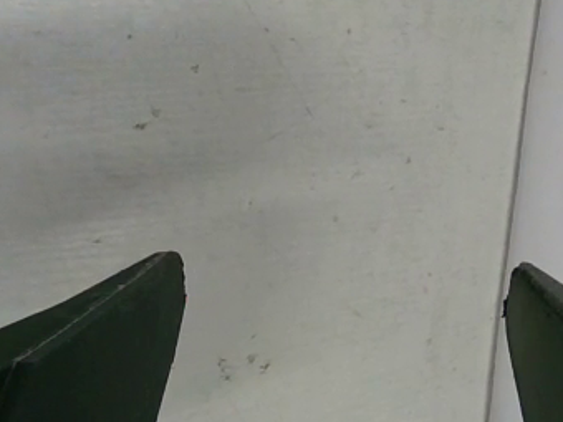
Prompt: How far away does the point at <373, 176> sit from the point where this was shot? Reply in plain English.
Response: 10.2 in from the camera.

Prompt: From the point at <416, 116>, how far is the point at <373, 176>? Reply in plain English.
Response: 1.2 in or so.

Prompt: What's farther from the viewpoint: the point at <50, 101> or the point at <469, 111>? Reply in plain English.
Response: That would be the point at <469, 111>.

